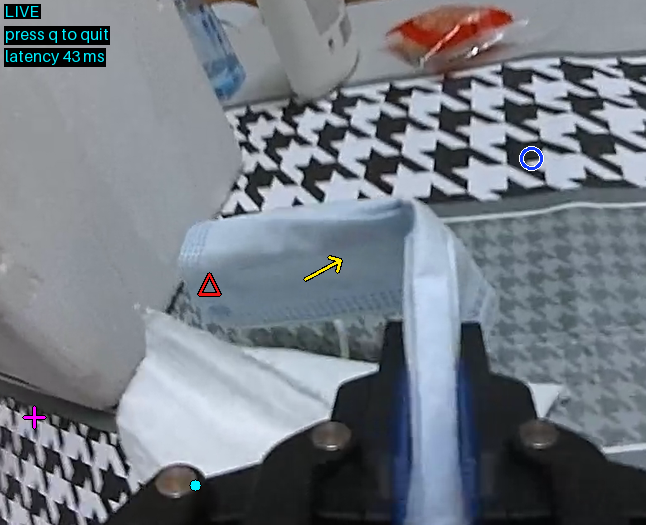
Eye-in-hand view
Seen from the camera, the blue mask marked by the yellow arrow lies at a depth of 0.134m.
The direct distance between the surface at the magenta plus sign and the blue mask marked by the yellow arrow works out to 0.207m.
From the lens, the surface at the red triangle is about 0.156m away.
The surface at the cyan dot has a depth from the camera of 0.073m.
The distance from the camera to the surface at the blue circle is 0.221m.
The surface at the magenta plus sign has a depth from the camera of 0.231m.
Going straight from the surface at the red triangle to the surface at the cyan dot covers 0.088m.
